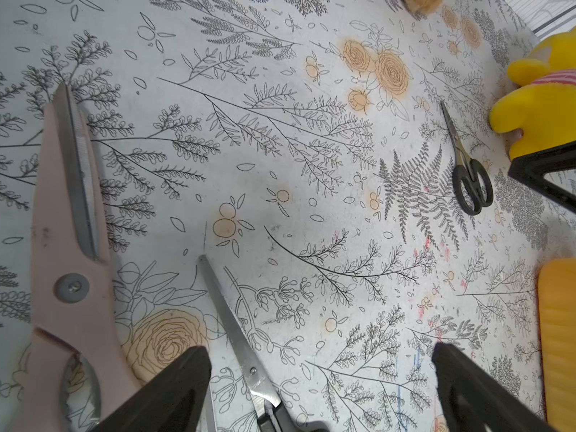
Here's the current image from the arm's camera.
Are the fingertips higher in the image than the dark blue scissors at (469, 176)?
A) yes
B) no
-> B) no
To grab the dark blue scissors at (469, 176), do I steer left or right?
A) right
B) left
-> A) right
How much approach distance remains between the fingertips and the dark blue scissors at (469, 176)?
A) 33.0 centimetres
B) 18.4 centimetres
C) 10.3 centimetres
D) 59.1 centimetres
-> B) 18.4 centimetres
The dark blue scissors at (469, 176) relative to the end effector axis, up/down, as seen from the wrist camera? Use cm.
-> Up: 0.9 centimetres
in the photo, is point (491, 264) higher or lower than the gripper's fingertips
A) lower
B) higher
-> B) higher
